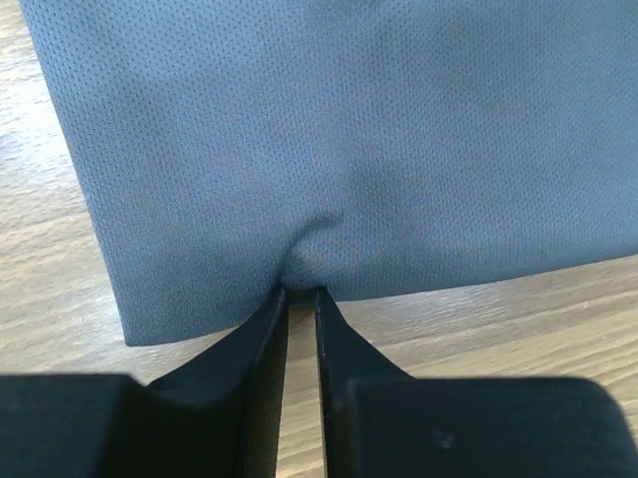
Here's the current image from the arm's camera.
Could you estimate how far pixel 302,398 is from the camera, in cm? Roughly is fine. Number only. 16
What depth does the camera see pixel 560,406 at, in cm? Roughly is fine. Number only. 3
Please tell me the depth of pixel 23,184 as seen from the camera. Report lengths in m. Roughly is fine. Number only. 0.13
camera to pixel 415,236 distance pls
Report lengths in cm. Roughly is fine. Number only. 14
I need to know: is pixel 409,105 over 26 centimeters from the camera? nope
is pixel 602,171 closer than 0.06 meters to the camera nope
